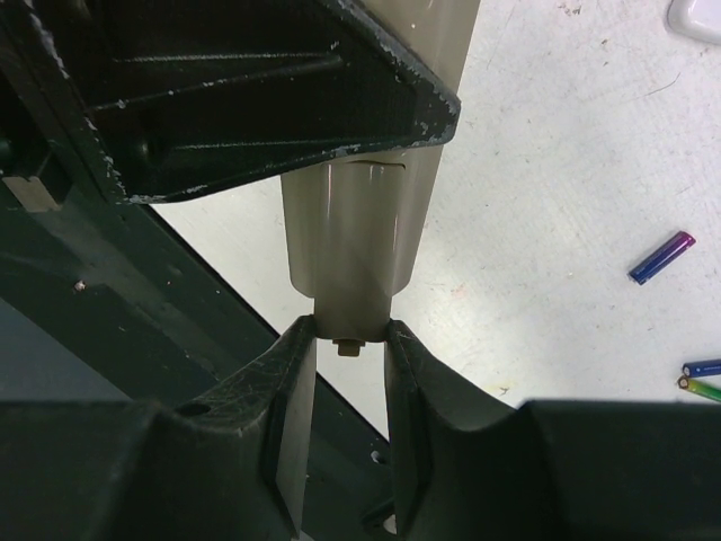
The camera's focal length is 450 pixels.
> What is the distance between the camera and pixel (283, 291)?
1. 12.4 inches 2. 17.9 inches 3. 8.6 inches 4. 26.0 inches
1
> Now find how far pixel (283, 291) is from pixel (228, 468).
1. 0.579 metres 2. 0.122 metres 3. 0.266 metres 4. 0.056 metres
3
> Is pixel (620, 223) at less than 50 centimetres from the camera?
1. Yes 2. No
1
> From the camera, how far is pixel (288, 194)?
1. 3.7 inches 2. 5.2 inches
2
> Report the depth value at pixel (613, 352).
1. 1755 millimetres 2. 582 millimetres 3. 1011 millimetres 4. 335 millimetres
4
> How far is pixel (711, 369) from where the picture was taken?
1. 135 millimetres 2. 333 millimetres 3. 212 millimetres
2
